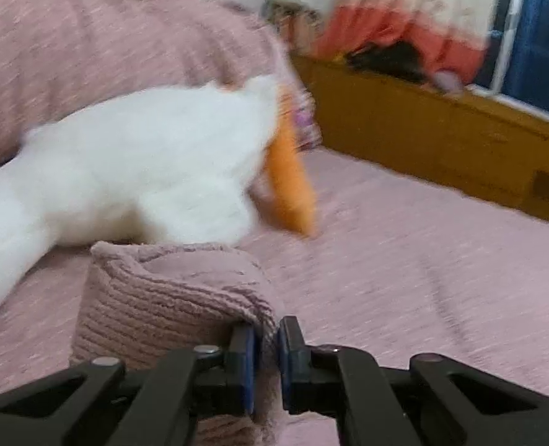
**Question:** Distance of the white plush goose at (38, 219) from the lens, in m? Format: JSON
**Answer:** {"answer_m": 0.41}

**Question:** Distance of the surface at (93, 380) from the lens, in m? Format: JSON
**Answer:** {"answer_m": 0.08}

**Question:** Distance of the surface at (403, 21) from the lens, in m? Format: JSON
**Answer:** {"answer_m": 2.25}

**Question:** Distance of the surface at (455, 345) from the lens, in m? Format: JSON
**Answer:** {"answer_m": 0.52}

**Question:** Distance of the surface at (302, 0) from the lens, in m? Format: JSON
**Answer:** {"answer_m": 2.56}

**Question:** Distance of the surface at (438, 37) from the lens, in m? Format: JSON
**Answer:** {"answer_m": 2.29}

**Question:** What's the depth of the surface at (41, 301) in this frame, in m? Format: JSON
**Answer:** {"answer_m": 0.40}

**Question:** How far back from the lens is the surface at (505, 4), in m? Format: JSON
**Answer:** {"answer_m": 2.32}

